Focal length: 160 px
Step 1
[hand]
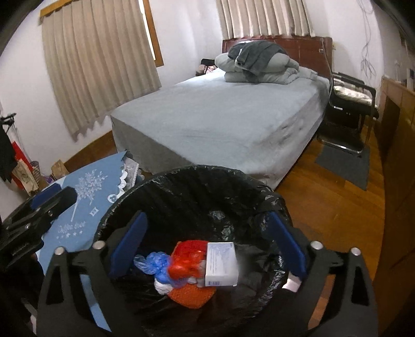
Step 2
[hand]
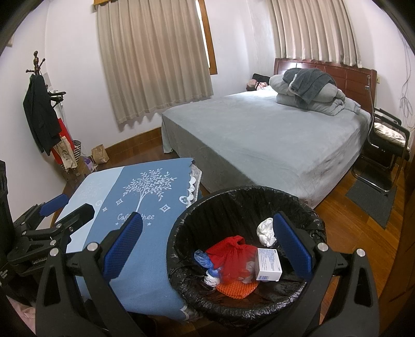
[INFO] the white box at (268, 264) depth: 0.300 meters
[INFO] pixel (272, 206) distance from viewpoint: 0.394 meters
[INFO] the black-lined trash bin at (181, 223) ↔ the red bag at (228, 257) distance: 0.146 meters
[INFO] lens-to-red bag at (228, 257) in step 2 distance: 0.354 meters
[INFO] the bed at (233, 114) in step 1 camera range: 0.664 meters
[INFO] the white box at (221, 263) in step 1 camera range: 0.244 meters
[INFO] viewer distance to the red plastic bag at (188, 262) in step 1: 0.269 meters
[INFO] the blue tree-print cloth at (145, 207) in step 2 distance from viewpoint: 0.442 meters
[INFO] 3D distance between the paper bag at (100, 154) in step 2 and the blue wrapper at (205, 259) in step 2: 2.215 meters
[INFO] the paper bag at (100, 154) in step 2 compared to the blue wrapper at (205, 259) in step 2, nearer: the blue wrapper
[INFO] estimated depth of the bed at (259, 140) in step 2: 0.763 meters
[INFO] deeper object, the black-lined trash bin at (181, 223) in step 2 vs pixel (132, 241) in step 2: the black-lined trash bin at (181, 223) in step 2
